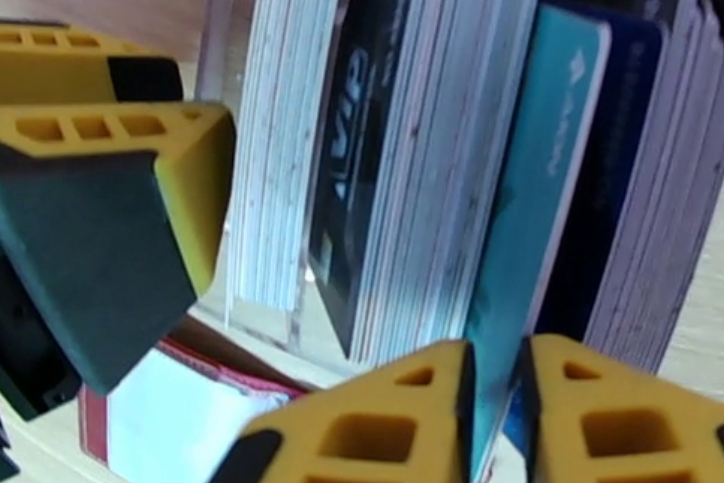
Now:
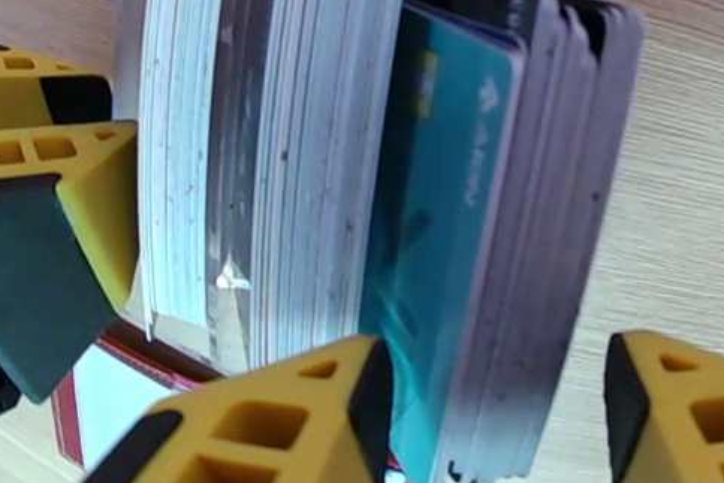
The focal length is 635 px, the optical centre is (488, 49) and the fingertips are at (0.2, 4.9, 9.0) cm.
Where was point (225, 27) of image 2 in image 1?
[341, 7]
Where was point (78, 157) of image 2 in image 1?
[169, 135]
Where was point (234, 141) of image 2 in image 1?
[336, 122]
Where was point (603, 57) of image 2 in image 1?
out of view
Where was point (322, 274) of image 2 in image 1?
[439, 251]
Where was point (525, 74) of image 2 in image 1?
[666, 54]
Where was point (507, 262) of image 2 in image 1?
[637, 229]
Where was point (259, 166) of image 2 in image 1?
[387, 142]
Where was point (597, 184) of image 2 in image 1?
[718, 156]
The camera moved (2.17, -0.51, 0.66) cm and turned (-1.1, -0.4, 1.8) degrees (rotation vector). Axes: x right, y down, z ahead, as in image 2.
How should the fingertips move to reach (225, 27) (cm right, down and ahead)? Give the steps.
Match in image 1: (341, 7)
Lens distortion: too large to triangulate
Estimated depth ≈ 10.6 cm
Right of the camera ≈ -4.7 cm
Down from the camera ≈ -0.4 cm
Offset = (right, down, depth) - fingertips = (-4.7, -0.4, 10.6) - (0.2, 4.9, 9.0) = (-4.9, -5.3, 1.6) cm
Between the fingers? no
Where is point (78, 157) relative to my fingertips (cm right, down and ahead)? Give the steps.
Match in image 1: (169, 135)
Lens distortion: too large to triangulate
Estimated depth ≈ 10.5 cm
Right of the camera ≈ -8.3 cm
Down from the camera ≈ 2.2 cm
Offset = (right, down, depth) - fingertips = (-8.3, 2.2, 10.5) - (0.2, 4.9, 9.0) = (-8.5, -2.7, 1.5) cm
Between the fingers? no
